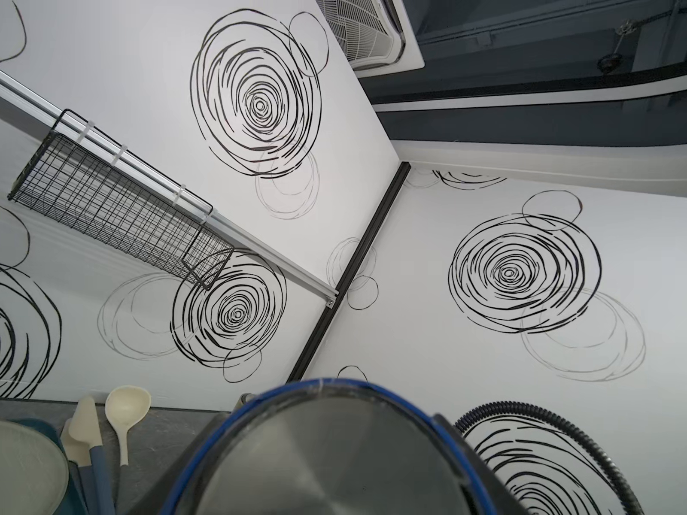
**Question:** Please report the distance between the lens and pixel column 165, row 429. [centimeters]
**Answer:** 58.1 centimeters, roughly.

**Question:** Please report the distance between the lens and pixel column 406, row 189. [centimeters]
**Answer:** 104.8 centimeters, roughly.

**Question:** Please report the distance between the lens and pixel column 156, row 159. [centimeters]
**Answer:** 53.7 centimeters, roughly.

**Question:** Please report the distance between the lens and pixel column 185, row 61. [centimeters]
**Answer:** 53.1 centimeters, roughly.

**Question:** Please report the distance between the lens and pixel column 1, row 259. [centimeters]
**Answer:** 43.3 centimeters, roughly.

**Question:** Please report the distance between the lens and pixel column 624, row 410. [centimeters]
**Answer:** 56.7 centimeters, roughly.

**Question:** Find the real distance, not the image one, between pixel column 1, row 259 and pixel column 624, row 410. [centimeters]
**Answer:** Looks like 111.9 centimeters.

